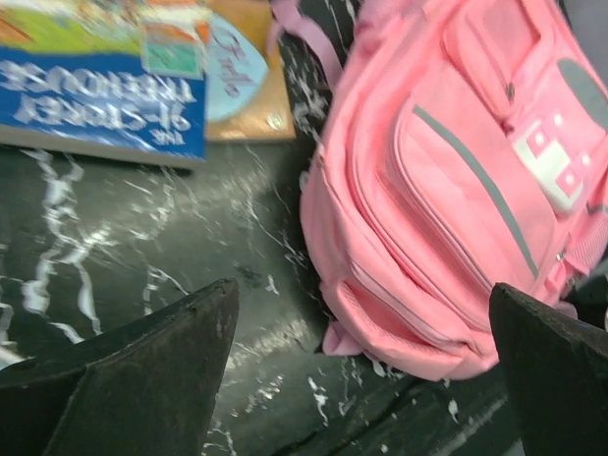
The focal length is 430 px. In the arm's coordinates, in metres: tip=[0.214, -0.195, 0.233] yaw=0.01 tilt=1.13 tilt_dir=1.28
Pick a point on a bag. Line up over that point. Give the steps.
Bag: at (467, 179)
Going straight down, the gripper lands at: (213, 301)
Error right in the image ~ 0.165 m
Error up in the image ~ 0.098 m
Image right, in the arm's axes = (cos(yaw), sin(yaw)) = (cos(0.01), sin(0.01)) = (1.000, 0.010)
Image up, in the arm's axes = (-sin(yaw), cos(yaw)) = (-0.010, 1.000)
Move = error right * image right + error up * image up = 0.165 * (1.000, 0.010) + 0.098 * (-0.010, 1.000) = (0.164, 0.100) m
Target = tip + move = (0.214, -0.195) + (0.164, 0.100) = (0.378, -0.095) m
Distance to move = sqrt(0.164**2 + 0.100**2) = 0.192 m
Lined up already (within 0.02 m)? 0.192 >= 0.02, so no
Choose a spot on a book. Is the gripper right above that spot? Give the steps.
Book: at (85, 83)
Going straight down, the gripper lands at: (213, 301)
Error right in the image ~ -0.099 m
Error up in the image ~ 0.138 m
Image right, in the arm's axes = (cos(yaw), sin(yaw)) = (cos(0.01), sin(0.01)) = (1.000, 0.010)
Image up, in the arm's axes = (-sin(yaw), cos(yaw)) = (-0.010, 1.000)
Move = error right * image right + error up * image up = -0.099 * (1.000, 0.010) + 0.138 * (-0.010, 1.000) = (-0.100, 0.137) m
Target = tip + move = (0.214, -0.195) + (-0.100, 0.137) = (0.114, -0.058) m
Distance to move = sqrt((-0.100)**2 + 0.137**2) = 0.170 m
Lined up (within 0.02 m)? 0.170 >= 0.02, so no
